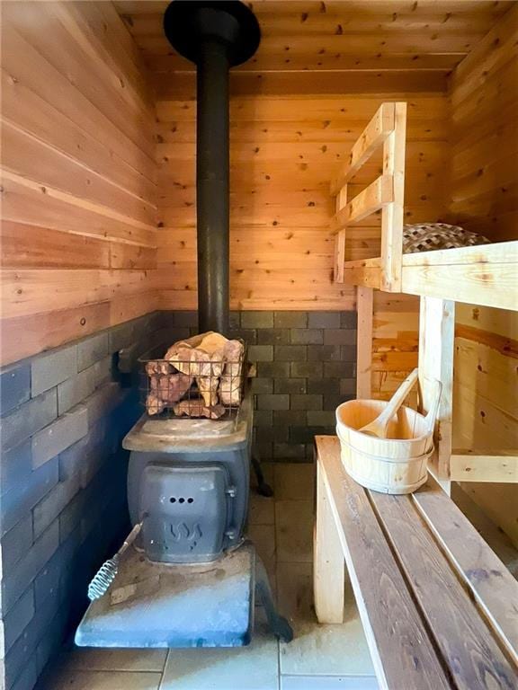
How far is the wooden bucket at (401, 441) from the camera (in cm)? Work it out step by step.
Edges: (439, 383), (356, 482)
Actual size ~ 33.1 cm
Apparent size = sqrt((439 - 356)**2 + (482 - 383)**2) = 129 px
Focal length ~ 460 px
Depth = focal length * actual size / apparent size = 460 * 33.1 / 129 = 118.0 cm
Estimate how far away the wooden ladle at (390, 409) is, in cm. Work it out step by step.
Edges: (417, 369), (360, 432)
Actual size ~ 24.3 cm
Apparent size = sqrt((417 - 360)**2 + (432 - 369)**2) = 85 px
Depth = focal length * actual size / apparent size = 460 * 24.3 / 85 = 131.5 cm
